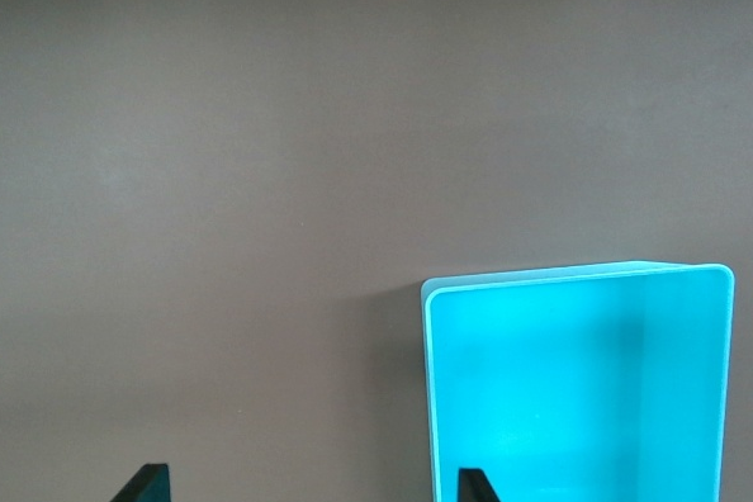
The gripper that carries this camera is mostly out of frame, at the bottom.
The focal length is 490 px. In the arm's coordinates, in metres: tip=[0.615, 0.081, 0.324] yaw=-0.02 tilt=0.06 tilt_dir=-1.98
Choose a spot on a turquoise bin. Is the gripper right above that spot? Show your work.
Turquoise bin: at (577, 377)
Where the gripper would land: (343, 302)
Error right in the image ≈ 0.240 m
Error up in the image ≈ -0.081 m
Image right, in the arm's axes = (cos(yaw), sin(yaw)) = (cos(-0.02), sin(-0.02)) = (1.000, -0.020)
Image up, in the arm's axes = (-sin(yaw), cos(yaw)) = (0.020, 1.000)
Move = error right · image right + error up · image up = 0.240 · (1.000, -0.020) + (-0.081) · (0.020, 1.000) = (0.238, -0.086) m
New position = tip + move = (0.615, 0.081) + (0.238, -0.086) = (0.853, -0.005) m
Length of the move = √(0.238² + (-0.086)²) = 0.253 m
Lined up (within 0.02 m)? 0.253 ≥ 0.02, so no
